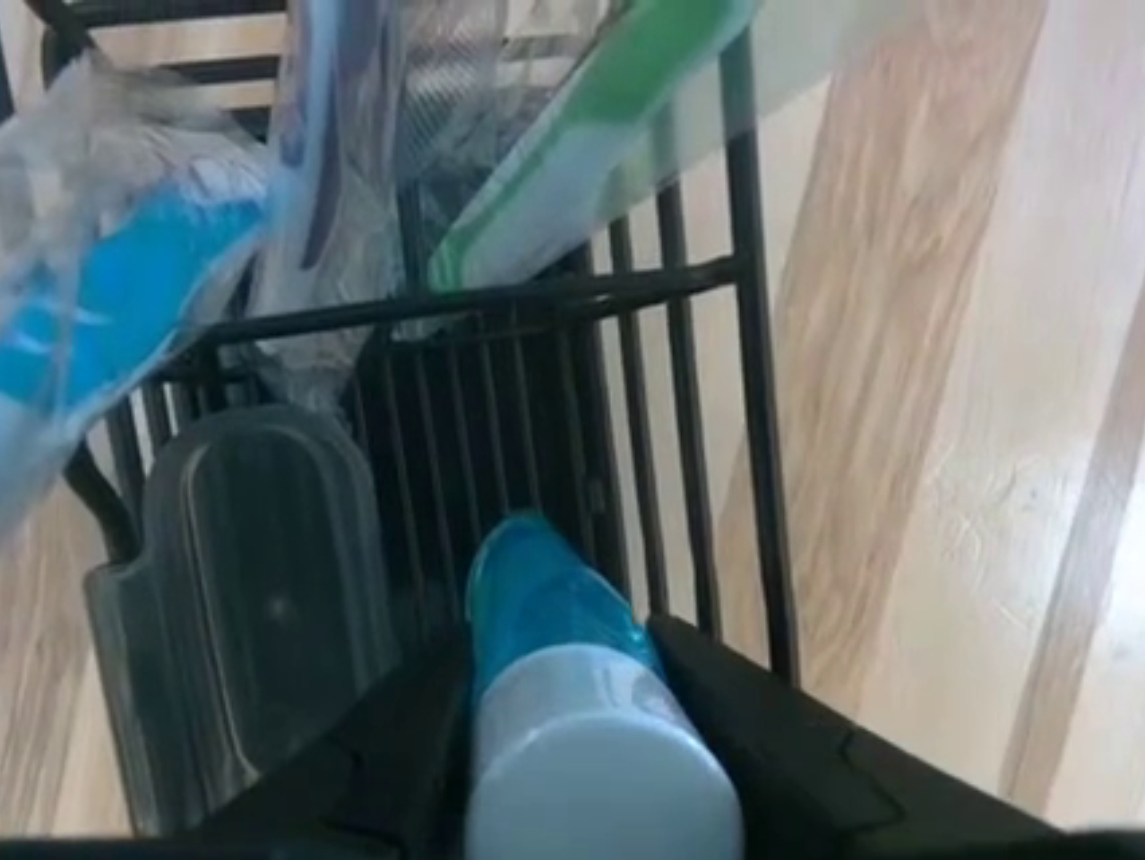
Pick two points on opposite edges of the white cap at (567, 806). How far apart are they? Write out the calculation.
Actual size ≈ 2.1 cm
Endpoints: (469, 806), (737, 806)
Size in pixels = 737 − 469 = 268 px
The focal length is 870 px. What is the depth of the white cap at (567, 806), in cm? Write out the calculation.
Distance from the camera = focal length × actual size / size in pixels = 870 × 2.1 / 268 = 6.8 cm
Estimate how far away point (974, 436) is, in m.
0.21
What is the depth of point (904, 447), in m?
0.20
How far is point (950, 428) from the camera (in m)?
0.20
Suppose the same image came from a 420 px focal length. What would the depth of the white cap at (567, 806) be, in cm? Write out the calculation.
Distance from the camera = focal length × actual size / size in pixels = 420 × 2.1 / 268 = 3.3 cm
